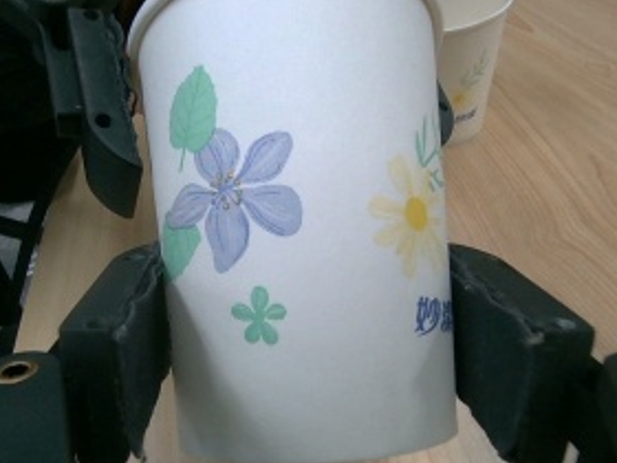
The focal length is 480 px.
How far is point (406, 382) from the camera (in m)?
0.08
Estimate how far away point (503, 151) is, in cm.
29.0
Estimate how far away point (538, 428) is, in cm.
7.0
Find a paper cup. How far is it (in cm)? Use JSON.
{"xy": [285, 78], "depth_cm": 7.6}
